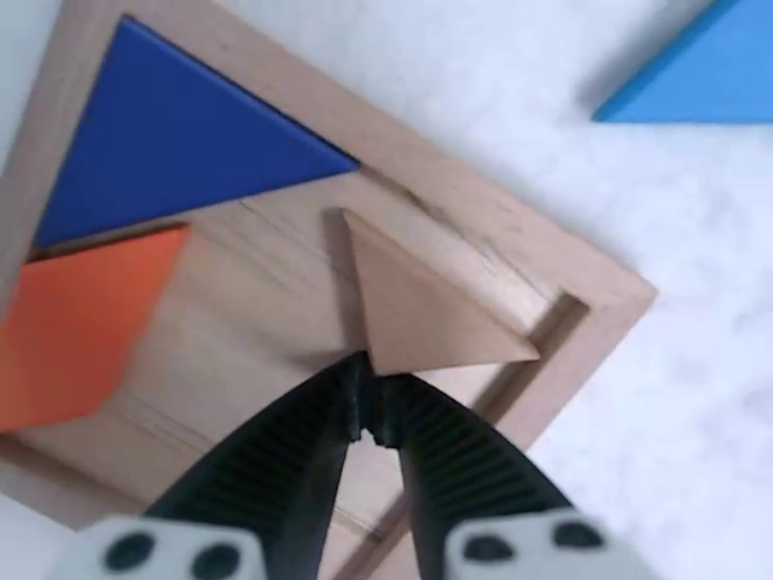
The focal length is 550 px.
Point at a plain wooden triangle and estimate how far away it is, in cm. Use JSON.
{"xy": [423, 308], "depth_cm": 11.6}
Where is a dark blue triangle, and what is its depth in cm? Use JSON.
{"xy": [169, 133], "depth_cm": 10.3}
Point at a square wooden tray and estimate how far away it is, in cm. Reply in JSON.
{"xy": [483, 212], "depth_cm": 10.5}
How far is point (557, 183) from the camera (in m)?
0.114
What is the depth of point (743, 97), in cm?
9.8
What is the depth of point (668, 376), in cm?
12.7
